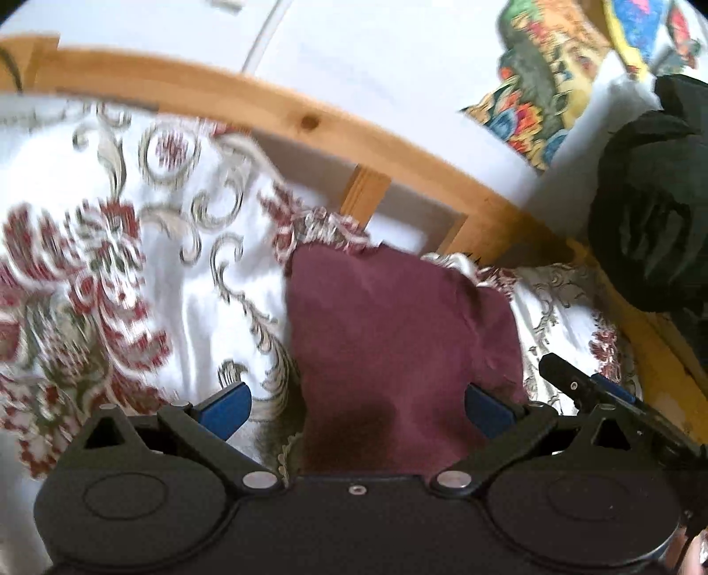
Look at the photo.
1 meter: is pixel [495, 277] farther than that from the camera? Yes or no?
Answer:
No
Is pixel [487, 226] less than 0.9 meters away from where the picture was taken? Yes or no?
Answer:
Yes
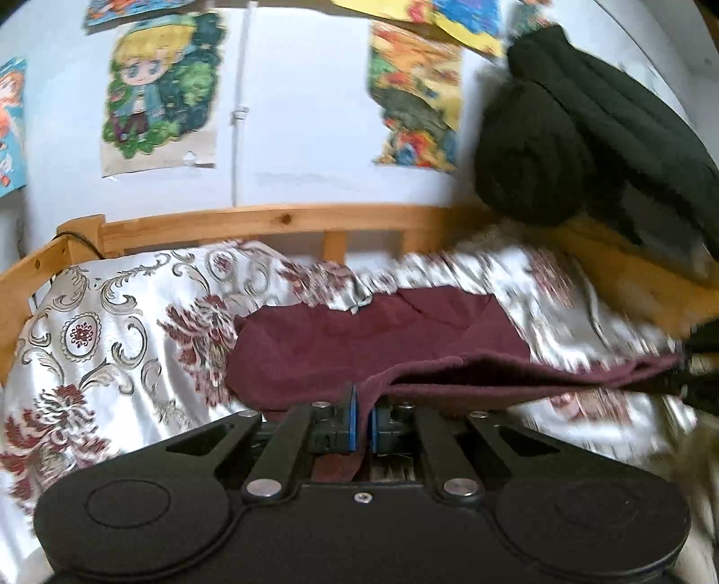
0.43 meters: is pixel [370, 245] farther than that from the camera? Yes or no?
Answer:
Yes
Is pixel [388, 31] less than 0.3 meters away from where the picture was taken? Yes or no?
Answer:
No
